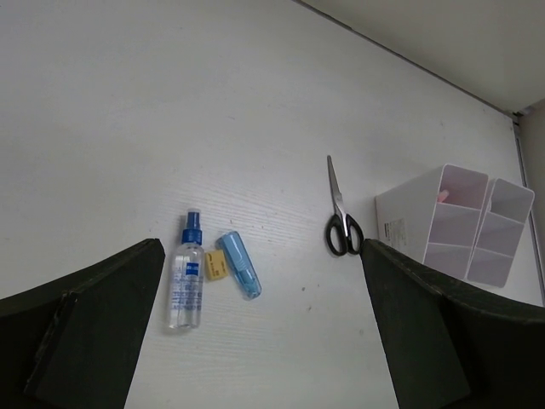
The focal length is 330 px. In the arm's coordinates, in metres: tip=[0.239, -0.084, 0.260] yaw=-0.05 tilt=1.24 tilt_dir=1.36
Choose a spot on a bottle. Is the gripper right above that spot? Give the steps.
Bottle: at (188, 277)
Where the gripper would land: (175, 288)
Error right in the picture ≈ 0.011 m
Error up in the picture ≈ 0.011 m
Picture right, in the arm's axes = (cos(yaw), sin(yaw)) = (cos(-0.05), sin(-0.05)) = (0.999, -0.050)
Picture up, in the arm's axes = (-sin(yaw), cos(yaw)) = (0.050, 0.999)
Move = error right × picture right + error up × picture up = 0.011 × (0.999, -0.050) + 0.011 × (0.050, 0.999) = (0.012, 0.010) m
Target = tip + move = (0.239, -0.084) + (0.012, 0.010) = (0.251, -0.074) m
Length of the move = √(0.012² + 0.010²) = 0.016 m
Lined up (within 0.02 m)? 0.016 < 0.02, so yes
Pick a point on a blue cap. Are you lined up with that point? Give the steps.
Blue cap: at (192, 234)
Where the gripper would land: (175, 288)
Error right in the picture ≈ 0.012 m
Error up in the picture ≈ 0.059 m
Picture right, in the arm's axes = (cos(yaw), sin(yaw)) = (cos(-0.05), sin(-0.05)) = (0.999, -0.050)
Picture up, in the arm's axes = (-sin(yaw), cos(yaw)) = (0.050, 0.999)
Move = error right × picture right + error up × picture up = 0.012 × (0.999, -0.050) + 0.059 × (0.050, 0.999) = (0.015, 0.058) m
Target = tip + move = (0.239, -0.084) + (0.015, 0.058) = (0.254, -0.026) m
Length of the move = √(0.015² + 0.058²) = 0.060 m
Lined up (within 0.02 m)? 0.060 ≥ 0.02, so no
